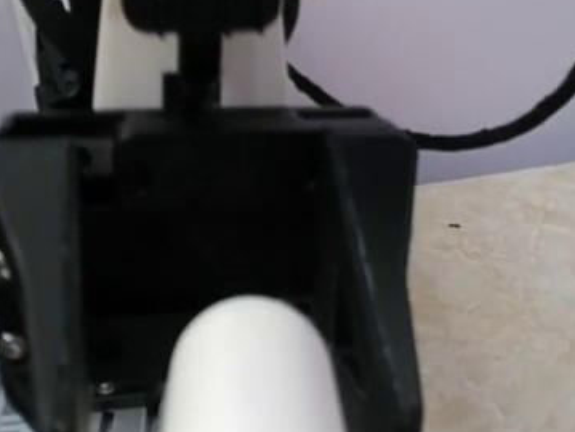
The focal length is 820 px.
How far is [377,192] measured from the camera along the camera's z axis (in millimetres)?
175

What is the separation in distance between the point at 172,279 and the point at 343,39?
1.930ft

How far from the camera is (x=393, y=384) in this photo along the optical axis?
0.451ft

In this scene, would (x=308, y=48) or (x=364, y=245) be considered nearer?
(x=364, y=245)

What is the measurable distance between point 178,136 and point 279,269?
0.146 ft

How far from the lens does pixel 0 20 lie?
0.718 metres

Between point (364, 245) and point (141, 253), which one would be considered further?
point (141, 253)

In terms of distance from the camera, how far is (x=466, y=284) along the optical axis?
2.013 ft

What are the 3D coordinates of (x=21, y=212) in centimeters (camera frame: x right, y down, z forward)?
(-5.3, -0.1, 16.0)

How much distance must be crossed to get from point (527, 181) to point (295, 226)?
0.596 m

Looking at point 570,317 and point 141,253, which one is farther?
point 570,317

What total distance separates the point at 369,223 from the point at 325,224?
0.023 metres

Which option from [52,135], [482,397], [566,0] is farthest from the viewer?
[566,0]

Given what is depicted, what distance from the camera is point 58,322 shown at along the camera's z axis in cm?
14.0

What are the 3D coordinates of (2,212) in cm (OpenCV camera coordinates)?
(-5.8, 0.0, 15.9)

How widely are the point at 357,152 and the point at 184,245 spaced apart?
0.048 m

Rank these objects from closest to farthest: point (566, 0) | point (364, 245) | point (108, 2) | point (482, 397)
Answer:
point (364, 245)
point (108, 2)
point (482, 397)
point (566, 0)

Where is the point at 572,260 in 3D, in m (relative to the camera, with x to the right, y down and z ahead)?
(0.222, 0.035, 0.622)

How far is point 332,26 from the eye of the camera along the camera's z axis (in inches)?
29.51

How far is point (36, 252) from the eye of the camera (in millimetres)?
152

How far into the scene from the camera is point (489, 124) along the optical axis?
0.805 m

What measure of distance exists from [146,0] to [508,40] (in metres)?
0.656

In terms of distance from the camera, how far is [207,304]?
207 mm
